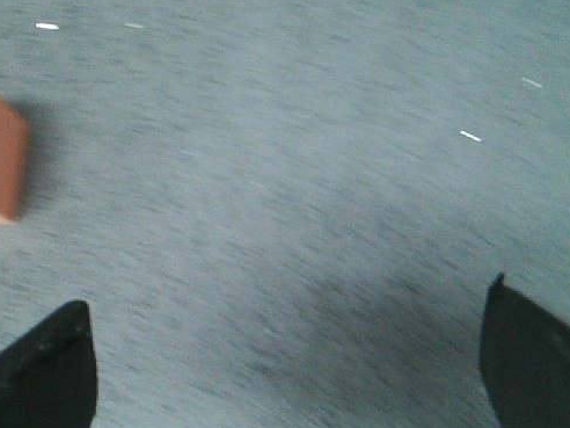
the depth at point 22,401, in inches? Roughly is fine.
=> 3
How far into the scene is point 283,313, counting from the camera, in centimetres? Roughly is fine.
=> 30
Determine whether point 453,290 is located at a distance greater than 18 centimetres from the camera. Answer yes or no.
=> Yes.
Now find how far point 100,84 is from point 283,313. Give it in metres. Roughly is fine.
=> 0.17
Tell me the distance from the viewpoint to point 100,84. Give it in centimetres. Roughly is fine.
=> 33
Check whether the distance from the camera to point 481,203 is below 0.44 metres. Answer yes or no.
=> Yes.
